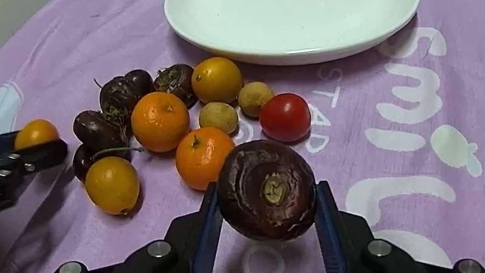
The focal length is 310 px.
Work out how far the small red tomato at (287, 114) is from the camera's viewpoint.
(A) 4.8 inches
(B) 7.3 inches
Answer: (B)
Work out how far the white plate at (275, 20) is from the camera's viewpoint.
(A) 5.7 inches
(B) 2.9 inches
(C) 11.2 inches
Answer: (C)
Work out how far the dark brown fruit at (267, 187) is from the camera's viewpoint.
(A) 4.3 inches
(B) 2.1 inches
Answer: (A)
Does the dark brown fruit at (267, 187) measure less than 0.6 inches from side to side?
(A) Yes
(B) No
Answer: (B)
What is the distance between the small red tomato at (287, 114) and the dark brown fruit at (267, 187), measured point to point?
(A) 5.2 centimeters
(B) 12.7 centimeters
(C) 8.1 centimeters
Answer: (C)
